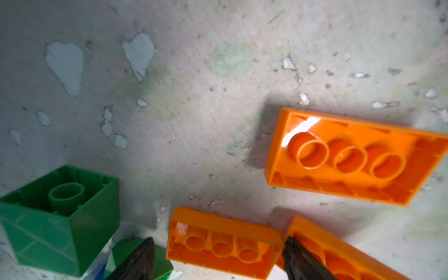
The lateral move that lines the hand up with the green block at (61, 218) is 6.5 cm to the left.
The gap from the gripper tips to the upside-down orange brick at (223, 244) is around 0.4 cm.
